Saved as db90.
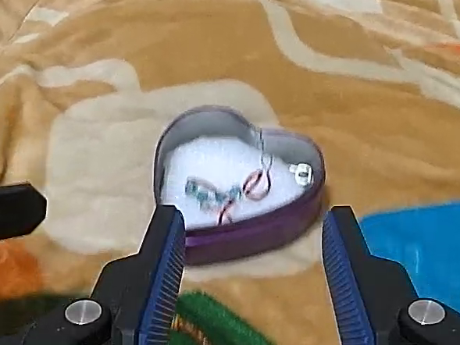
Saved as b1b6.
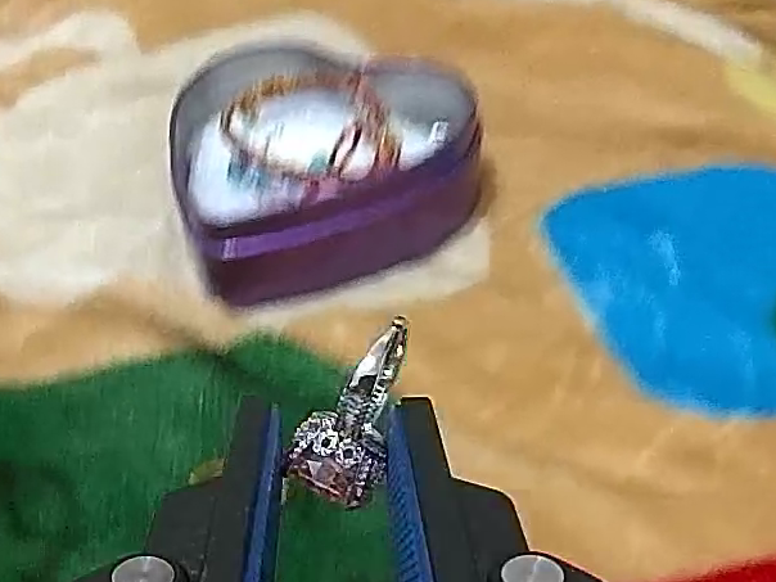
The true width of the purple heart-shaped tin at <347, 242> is 93 millimetres.
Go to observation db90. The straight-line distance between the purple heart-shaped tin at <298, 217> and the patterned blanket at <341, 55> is 168 millimetres.
